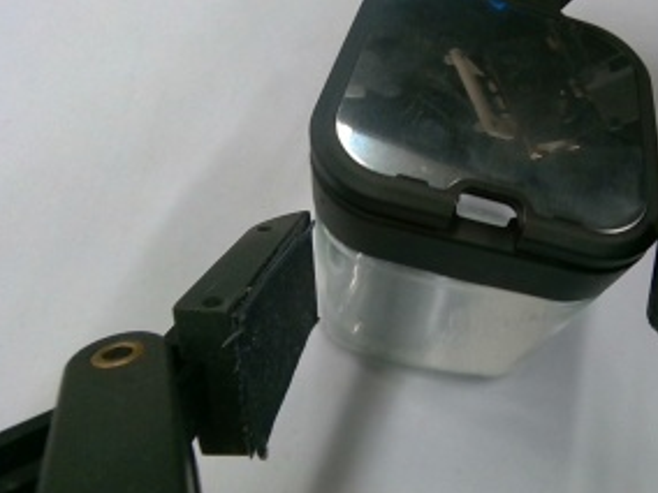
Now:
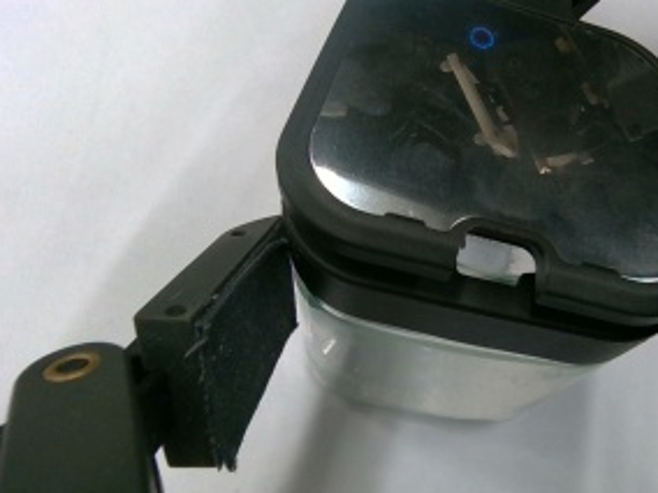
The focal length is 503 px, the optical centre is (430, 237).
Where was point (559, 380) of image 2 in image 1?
[549, 328]
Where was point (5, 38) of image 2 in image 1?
[51, 34]
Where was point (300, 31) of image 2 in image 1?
[316, 32]
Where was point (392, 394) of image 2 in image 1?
[399, 349]
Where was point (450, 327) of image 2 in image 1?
[452, 268]
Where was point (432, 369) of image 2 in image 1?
[435, 317]
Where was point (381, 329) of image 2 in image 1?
[391, 274]
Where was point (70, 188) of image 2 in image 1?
[108, 167]
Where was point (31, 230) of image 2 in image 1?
[73, 202]
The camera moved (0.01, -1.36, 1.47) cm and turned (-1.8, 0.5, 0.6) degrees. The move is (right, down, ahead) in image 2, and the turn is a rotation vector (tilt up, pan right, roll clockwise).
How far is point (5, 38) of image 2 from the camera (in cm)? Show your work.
Same point in image 1: (51, 34)
Lens distortion: small
Without the rotation = (51, 34) rotated by (1.8, -0.5, -0.6) degrees = (37, 18)
Shift in x = 37 - 5 = 32 px
Pixels from centre = 37 - 430 = -393 px
Depth = (focal length × move right - pixels from centre × move ahead) / shift = (503 × 0.01 - (-393) × 1.47) / 32 = (5.03 - (-577.71)) / 32 = 582.74 / 32 = 18.2 cm
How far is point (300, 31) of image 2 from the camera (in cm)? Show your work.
Same point in image 1: (316, 32)
Lens distortion: small
Without the rotation = (316, 32) rotated by (1.8, -0.5, -0.6) degrees = (308, 14)
Shift in y = 14 - 31 = -17 px
Pixels from centre = 14 - 237 = -223 px
Depth = (focal length × move down - pixels from centre × move ahead) / shift = (503 × (-1.36) - (-223) × 1.47) / (-17) = (-684.08 - (-327.81)) / (-17) = -356.27 / (-17) = 21.0 cm
